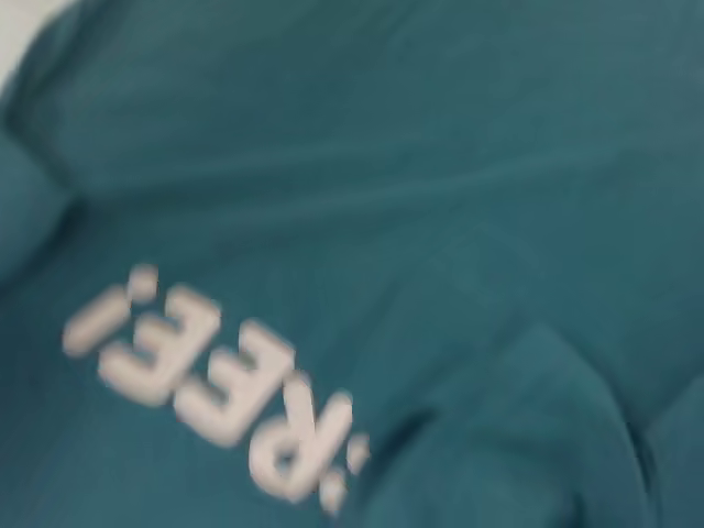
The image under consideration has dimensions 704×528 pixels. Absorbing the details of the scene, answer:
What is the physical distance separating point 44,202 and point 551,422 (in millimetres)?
274

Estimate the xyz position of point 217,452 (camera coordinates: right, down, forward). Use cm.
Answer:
(-6.0, 8.0, 28.6)

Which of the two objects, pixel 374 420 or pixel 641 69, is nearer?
pixel 374 420

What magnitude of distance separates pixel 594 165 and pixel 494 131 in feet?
0.20

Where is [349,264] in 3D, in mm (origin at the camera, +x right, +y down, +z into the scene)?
(-5, 0, 343)

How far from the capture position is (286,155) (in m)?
0.38

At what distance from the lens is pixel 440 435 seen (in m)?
0.30

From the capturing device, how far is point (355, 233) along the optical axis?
0.35 m

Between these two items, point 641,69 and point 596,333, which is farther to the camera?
point 641,69

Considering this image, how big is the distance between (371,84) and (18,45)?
0.22 metres

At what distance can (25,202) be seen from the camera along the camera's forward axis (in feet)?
1.13

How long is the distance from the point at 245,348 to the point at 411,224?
112 mm

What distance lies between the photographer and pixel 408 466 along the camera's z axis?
0.943 ft

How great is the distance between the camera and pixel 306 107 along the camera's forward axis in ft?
1.32

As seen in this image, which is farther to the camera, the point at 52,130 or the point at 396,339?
the point at 52,130

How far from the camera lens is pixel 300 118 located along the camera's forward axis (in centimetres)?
39.7

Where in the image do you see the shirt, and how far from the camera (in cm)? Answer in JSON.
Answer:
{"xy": [329, 165], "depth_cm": 37.8}

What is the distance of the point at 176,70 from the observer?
411mm
